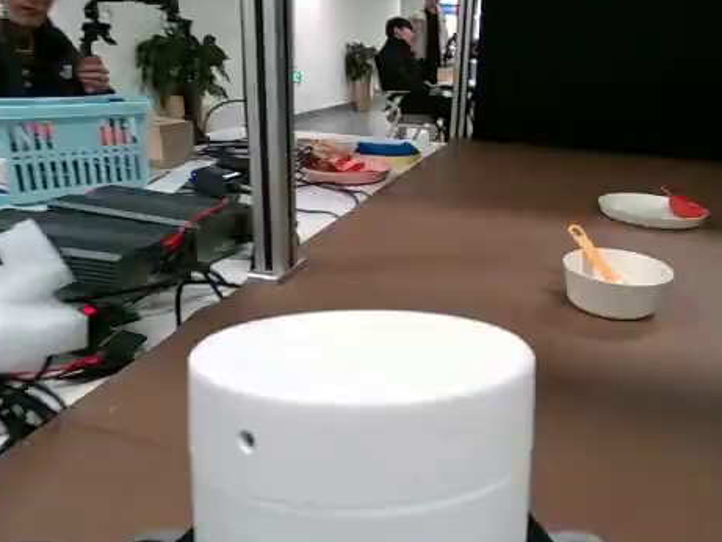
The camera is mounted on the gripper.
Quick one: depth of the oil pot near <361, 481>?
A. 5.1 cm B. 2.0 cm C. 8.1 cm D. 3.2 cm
C.
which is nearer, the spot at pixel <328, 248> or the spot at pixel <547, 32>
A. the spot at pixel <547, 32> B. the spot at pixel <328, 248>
B.
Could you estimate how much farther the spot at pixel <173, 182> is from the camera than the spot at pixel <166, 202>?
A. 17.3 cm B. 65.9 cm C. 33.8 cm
C.
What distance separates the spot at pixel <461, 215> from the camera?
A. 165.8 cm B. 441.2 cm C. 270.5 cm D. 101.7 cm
D.
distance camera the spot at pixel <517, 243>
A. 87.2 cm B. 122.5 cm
A.
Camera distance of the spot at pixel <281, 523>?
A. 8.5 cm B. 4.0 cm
A.
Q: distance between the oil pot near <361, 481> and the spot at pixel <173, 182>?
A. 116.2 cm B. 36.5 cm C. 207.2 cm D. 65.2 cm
A.
